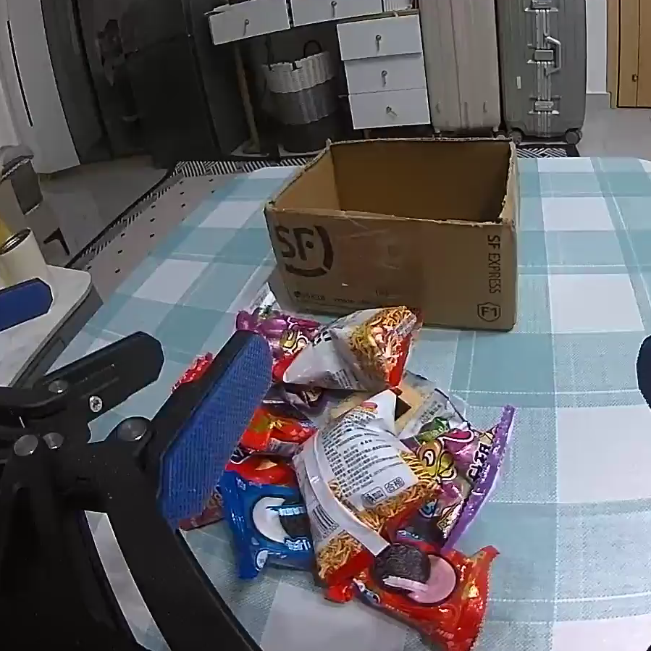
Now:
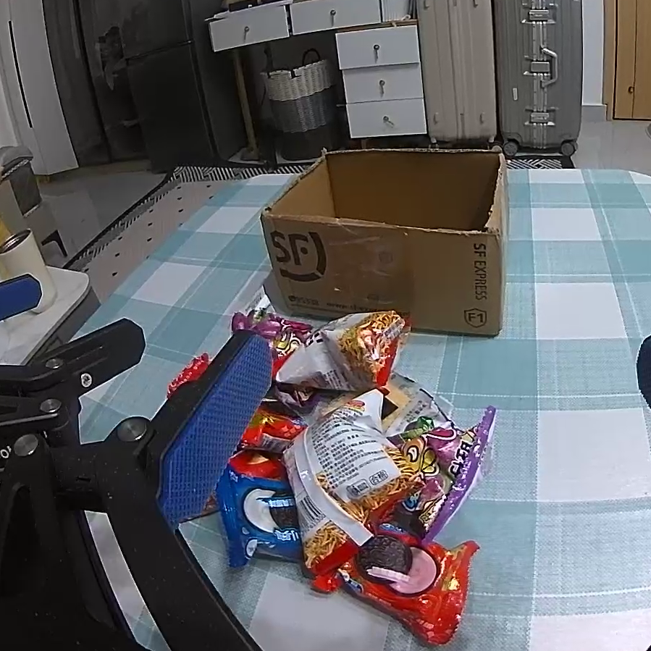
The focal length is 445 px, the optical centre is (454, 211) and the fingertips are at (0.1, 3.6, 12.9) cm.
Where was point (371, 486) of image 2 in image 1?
[387, 494]
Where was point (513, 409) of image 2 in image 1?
[531, 407]
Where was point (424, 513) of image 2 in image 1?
[442, 520]
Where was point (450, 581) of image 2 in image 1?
[470, 589]
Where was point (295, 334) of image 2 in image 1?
[302, 332]
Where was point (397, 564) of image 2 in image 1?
[415, 573]
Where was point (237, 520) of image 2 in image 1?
[246, 530]
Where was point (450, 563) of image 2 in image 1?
[469, 571]
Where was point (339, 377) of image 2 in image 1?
[348, 376]
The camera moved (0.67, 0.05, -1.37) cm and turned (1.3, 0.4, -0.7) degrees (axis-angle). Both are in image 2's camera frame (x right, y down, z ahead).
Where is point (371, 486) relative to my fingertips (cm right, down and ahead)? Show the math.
Same point in image 1: (387, 494)
Lens distortion: noticeable, but triangulation still works here
Corrected for the turn = (387, 494) rotated by (-1.3, -0.4, 0.7) degrees = (379, 508)
Disparity in y = 508 - 486 = 22 px
Pixels from centre = 508 - 211 = 297 px
Depth = (focal length × move down - pixels from centre × move ahead) / disparity = (445 × 0.05 - 297 × (-1.37)) / 22 = (22.25 - (-406.89)) / 22 = 429.14 / 22 = 19.5 cm
Right of the camera ≈ -4.3 cm
Down from the camera ≈ 14.2 cm
From the fingertips = (right, down, depth) - fingertips = (-4.3, 14.2, 19.5) - (0.1, 3.6, 12.9) = (-4.4, 10.6, 6.6) cm
Between the fingers? no
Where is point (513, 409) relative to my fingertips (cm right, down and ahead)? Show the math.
Same point in image 1: (531, 407)
Lens distortion: noticeable, but triangulation still works here
Corrected for the turn = (531, 407) rotated by (-1.3, -0.4, 0.7) degrees = (526, 420)
Disparity in x = 526 - 513 = 13 px
Pixels from centre = 526 - 454 = 72 px
Depth = (focal length × move right - pixels from centre × move ahead) / disparity = (445 × 0.67 - 72 × (-1.37)) / 13 = (298.15 - (-98.64)) / 13 = 396.79 / 13 = 30.5 cm
Right of the camera ≈ 4.4 cm
Down from the camera ≈ 14.7 cm
From the fingertips = (right, down, depth) - fingertips = (4.4, 14.7, 30.5) - (0.1, 3.6, 12.9) = (4.3, 11.1, 17.6) cm
Between the fingers? no
